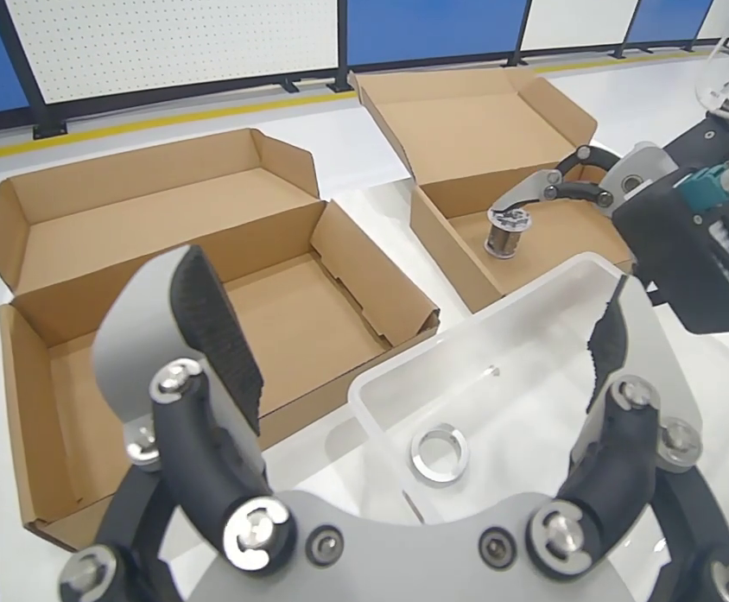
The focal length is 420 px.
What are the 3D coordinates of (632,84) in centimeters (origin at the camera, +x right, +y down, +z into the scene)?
(182.0, -146.8, 250.9)

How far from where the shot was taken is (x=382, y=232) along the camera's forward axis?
1.859 feet

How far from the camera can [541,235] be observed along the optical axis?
0.563 meters

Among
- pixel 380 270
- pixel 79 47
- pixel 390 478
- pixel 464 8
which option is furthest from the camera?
pixel 464 8

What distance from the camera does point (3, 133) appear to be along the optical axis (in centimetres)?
182.0

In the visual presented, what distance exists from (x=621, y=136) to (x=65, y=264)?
95.34 inches

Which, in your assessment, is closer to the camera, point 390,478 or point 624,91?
point 390,478

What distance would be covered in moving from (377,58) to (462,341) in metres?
2.214

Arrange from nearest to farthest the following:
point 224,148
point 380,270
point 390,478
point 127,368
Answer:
point 127,368, point 390,478, point 380,270, point 224,148

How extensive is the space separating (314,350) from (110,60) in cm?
203.6

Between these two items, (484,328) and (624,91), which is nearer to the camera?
(484,328)

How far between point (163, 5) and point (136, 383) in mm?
2215

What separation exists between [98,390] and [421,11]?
234.3 cm

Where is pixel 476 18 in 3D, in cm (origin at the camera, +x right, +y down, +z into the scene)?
(62.9, -160.4, 214.6)

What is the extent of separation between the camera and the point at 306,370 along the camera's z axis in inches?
16.62

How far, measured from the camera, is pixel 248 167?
2.046ft

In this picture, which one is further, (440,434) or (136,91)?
(136,91)

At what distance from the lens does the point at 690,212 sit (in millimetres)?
148

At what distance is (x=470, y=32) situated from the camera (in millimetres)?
2194

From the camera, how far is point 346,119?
199.1 centimetres

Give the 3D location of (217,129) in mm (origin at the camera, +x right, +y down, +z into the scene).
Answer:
(-678, -783, 1872)

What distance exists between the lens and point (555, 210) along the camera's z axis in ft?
1.978

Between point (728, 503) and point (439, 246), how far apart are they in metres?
0.374
